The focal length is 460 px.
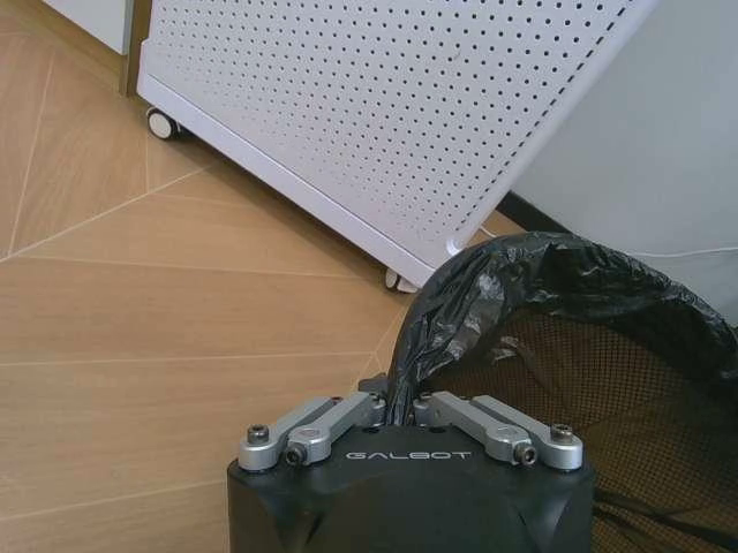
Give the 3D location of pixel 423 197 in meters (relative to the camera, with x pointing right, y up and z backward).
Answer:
(0.071, 0.111, -0.604)

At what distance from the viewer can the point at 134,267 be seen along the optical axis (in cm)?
55.9

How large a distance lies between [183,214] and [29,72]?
1.194 ft

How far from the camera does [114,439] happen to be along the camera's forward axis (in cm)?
42.3

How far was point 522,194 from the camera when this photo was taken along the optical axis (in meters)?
1.079

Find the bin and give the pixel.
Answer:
[577,347]

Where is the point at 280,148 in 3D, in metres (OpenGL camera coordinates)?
(-0.129, 0.191, -0.652)

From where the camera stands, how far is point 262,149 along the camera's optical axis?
665 mm

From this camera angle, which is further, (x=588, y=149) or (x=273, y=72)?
(x=588, y=149)

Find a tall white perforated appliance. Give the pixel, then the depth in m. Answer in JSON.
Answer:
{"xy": [404, 115], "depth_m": 0.558}

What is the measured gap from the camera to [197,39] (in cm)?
61.6

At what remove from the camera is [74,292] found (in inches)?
19.82

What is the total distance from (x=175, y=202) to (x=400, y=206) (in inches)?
12.98

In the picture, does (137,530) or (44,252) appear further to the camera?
(44,252)

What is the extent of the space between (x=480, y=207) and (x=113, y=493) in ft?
1.651

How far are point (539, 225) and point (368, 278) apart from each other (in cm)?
55.7

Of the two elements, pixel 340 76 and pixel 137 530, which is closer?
pixel 137 530

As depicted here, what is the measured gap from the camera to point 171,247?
606 millimetres

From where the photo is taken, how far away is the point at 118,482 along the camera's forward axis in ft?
1.321
